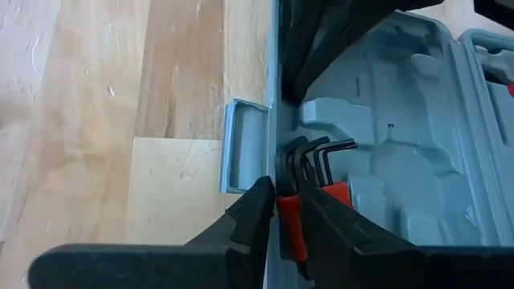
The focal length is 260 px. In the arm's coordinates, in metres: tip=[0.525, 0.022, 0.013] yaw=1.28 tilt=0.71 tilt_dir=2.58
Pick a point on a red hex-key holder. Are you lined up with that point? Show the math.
Red hex-key holder: at (293, 225)
Spot straight below the gripper: (283, 192)
Error right in the image ≈ 0.004 m
Error up in the image ≈ -0.013 m
Image right, in the arm's axes = (cos(yaw), sin(yaw)) = (cos(1.28), sin(1.28)) = (0.287, 0.958)
Image up, in the arm's axes = (-sin(yaw), cos(yaw)) = (-0.958, 0.287)
Move = error right × image right + error up × image up = 0.004 × (0.287, 0.958) + (-0.013) × (-0.958, 0.287) = (0.014, 0.000) m
Goal = tip + move = (0.525, 0.022) + (0.014, 0.000) = (0.539, 0.022) m
Length of the move = √(0.014² + 0.000²) = 0.014 m
Lined up (within 0.02 m)? 0.014 < 0.02, so yes
